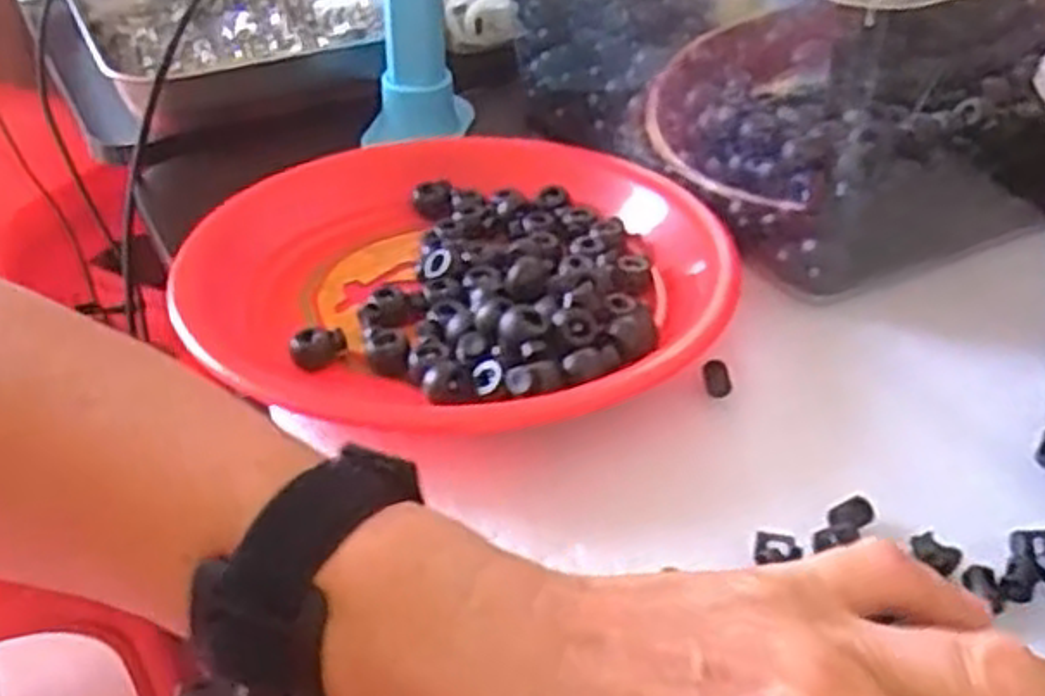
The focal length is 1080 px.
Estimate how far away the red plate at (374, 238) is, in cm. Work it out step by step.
Edge pixels: (172, 328), (740, 256)
Real size ≈ 24.9 cm
Size in the image = sqrt((740 - 172)^2 + (328 - 256)^2) = 573 px
Depth = focal length * real size / size in the image = 1080 * 24.9 / 573 = 46.9 cm
